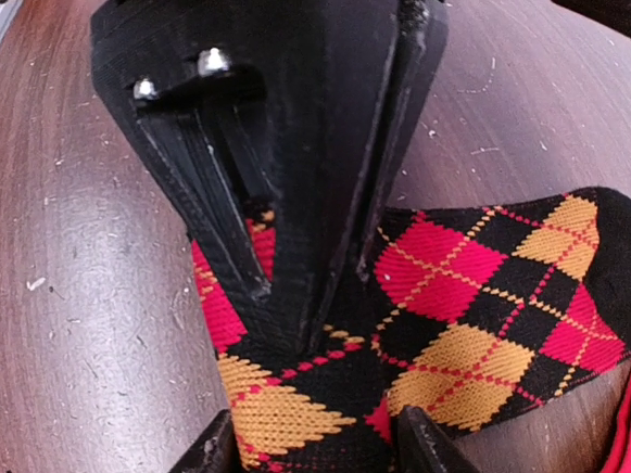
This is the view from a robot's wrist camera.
**Question:** From the camera's point of view, is pixel 462,175 or the counter near 61,254 farther away?
(A) pixel 462,175 (B) the counter near 61,254
**Answer:** A

**Question:** Pixel 332,225 or pixel 537,465, farther from camera?
(A) pixel 332,225 (B) pixel 537,465
**Answer:** B

**Question:** Which of pixel 344,303 or pixel 65,150 is the shorter distance from the camera?
(A) pixel 344,303 (B) pixel 65,150
**Answer:** A

**Question:** Can you tell how far pixel 64,392 is from the camera?
(A) 9.0 cm (B) 5.1 cm
**Answer:** A

**Question:** How far from the camera would you say pixel 564,200 is?
(A) 3.4 cm (B) 6.6 cm (C) 12.9 cm (D) 25.1 cm
**Answer:** C

**Question:** How far apart, point to point, are the counter near 61,254 and pixel 64,392?
(A) 4.7 cm (B) 2.4 cm (C) 8.8 cm (D) 16.8 cm
**Answer:** A

